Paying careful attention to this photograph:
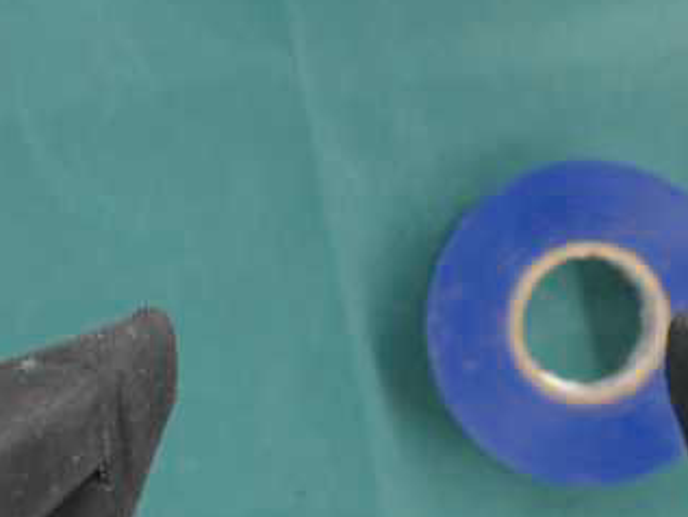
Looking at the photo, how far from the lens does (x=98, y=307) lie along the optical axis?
1.106ft

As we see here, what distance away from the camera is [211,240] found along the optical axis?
336mm

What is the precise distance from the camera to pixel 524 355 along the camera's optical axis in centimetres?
31.7

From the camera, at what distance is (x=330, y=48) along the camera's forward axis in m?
0.336

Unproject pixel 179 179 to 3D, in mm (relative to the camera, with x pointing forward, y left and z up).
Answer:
(337, 40, 19)

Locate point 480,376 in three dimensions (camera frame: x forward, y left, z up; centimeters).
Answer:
(31.7, -3.1, -2.7)

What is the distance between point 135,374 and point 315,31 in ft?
0.646

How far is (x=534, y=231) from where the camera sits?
0.318 meters

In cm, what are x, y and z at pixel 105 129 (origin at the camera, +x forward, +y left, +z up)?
(33.7, 5.8, 3.1)

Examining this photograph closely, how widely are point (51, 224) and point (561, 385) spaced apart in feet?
0.420

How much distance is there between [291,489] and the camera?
336mm

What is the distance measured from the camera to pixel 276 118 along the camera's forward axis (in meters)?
0.336

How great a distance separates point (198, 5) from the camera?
1.104 ft

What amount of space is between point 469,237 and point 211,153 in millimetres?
67

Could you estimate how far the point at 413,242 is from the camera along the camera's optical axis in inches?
13.19

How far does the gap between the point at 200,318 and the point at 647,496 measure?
117mm

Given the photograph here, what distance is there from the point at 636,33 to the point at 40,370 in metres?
0.229

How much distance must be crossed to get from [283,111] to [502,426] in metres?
0.092
